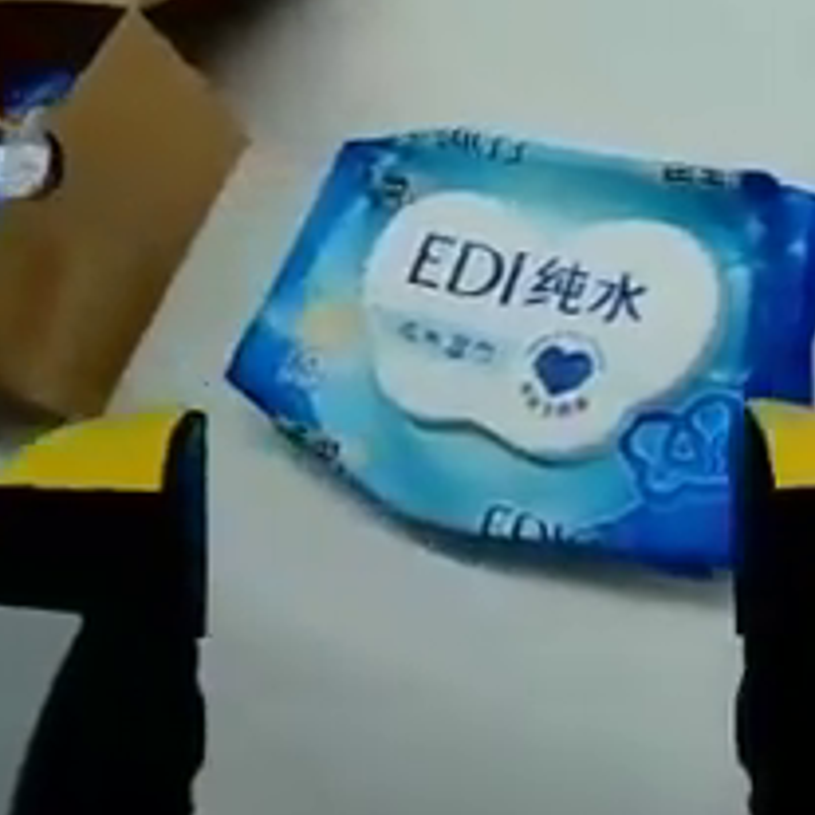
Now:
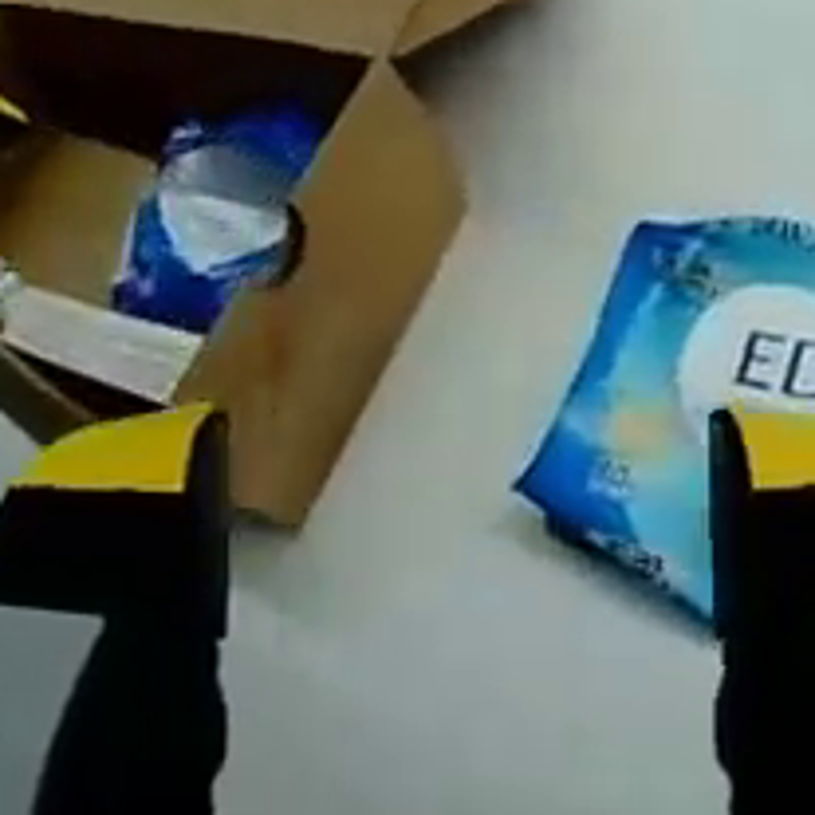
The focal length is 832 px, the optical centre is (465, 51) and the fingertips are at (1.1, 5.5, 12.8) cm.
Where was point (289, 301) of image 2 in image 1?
[51, 217]
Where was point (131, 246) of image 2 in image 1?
out of view
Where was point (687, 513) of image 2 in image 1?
[360, 400]
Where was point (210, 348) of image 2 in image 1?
out of view
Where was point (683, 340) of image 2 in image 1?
[373, 243]
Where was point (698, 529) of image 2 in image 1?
[371, 417]
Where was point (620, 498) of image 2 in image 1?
[307, 386]
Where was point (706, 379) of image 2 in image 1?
[386, 279]
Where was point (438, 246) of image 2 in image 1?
[219, 175]
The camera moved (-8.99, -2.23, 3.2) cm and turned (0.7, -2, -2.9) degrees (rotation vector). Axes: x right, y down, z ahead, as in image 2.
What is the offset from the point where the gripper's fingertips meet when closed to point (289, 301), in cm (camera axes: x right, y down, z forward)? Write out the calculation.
Match in image 1: (51, 217)
Lens distortion: too large to triangulate
Estimated depth ~ 24.8 cm
Right of the camera ~ -5.5 cm
Down from the camera ~ 7.8 cm
Offset = (right, down, depth) - fingertips = (-5.5, 7.8, 24.8) - (1.1, 5.5, 12.8) = (-6.6, 2.3, 12.0) cm
Would closing now pinch that exact spot? no
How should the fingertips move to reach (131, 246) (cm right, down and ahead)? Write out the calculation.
Match in image 1: out of view, so can't triangulate
Estimated depth ~ 33.1 cm
Right of the camera ~ -14.4 cm
Down from the camera ~ 8.4 cm
Offset = (right, down, depth) - fingertips = (-14.4, 8.4, 33.1) - (1.1, 5.5, 12.8) = (-15.5, 2.9, 20.3) cm
Would closing now pinch that exact spot? no
